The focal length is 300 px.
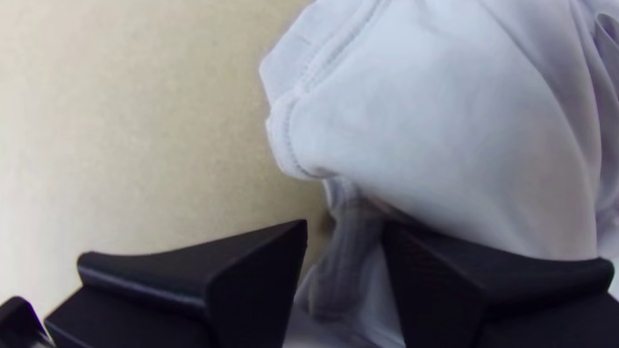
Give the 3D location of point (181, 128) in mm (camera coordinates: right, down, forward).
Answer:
(-56, -19, 121)

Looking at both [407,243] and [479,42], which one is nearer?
[407,243]

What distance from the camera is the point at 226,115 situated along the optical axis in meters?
0.123

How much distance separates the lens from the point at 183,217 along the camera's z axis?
12.0cm

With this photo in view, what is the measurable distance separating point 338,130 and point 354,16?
4.9 centimetres

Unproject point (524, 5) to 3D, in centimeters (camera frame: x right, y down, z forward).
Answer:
(10.7, -8.4, 10.5)

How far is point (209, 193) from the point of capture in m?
0.121

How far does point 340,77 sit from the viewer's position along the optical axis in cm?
10.9

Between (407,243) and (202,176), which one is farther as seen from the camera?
(202,176)

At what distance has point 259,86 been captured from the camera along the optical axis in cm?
12.4

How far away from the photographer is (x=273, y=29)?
12.5 centimetres

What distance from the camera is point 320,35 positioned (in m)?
0.112

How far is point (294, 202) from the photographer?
121mm

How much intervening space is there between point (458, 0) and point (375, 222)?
10.8 cm

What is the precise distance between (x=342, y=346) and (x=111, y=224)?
116mm

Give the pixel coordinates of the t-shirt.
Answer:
(451, 99)

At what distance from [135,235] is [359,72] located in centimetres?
11.9
